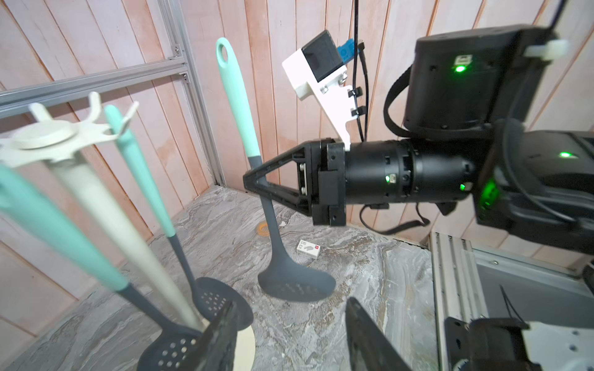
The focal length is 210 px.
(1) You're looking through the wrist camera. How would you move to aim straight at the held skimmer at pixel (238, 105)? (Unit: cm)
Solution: left: 4.8, up: 6.7
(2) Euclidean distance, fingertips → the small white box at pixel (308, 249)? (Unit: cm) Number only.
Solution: 44.2
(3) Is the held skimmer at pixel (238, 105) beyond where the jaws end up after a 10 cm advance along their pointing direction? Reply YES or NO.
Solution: YES
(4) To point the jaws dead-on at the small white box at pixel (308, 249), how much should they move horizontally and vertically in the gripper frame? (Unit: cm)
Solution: right: 4.4, down: 27.6
